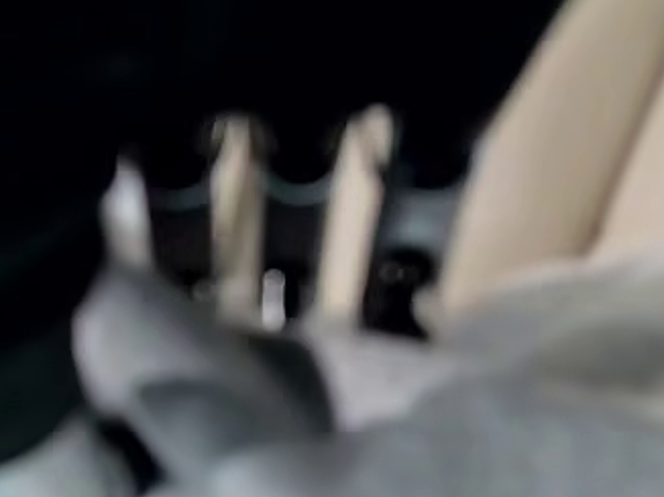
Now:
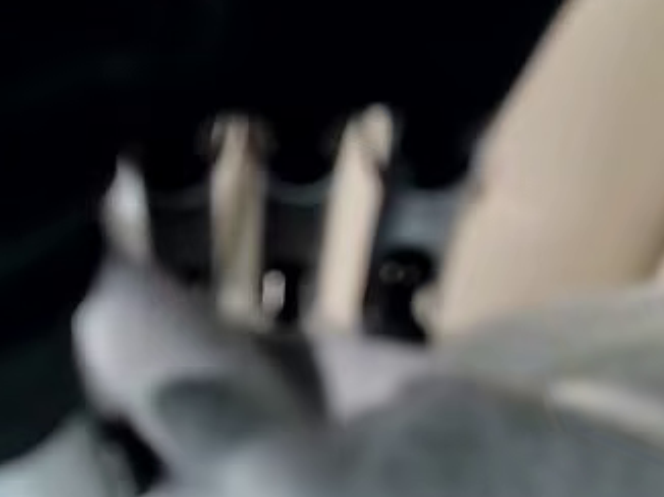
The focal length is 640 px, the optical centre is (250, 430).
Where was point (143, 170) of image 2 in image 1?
on the gripper
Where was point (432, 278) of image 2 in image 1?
on the gripper
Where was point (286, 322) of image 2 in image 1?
on the gripper
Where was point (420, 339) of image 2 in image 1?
on the gripper
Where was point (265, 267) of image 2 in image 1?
on the gripper
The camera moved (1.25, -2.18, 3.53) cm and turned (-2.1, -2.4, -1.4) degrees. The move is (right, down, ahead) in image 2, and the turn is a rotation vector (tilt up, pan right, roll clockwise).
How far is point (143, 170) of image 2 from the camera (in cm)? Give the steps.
In image 1: it moves with the camera, so can't triangulate
Estimated depth ≈ 9.9 cm
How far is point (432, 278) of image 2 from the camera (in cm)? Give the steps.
In image 1: it moves with the camera, so can't triangulate
Estimated depth ≈ 10.6 cm
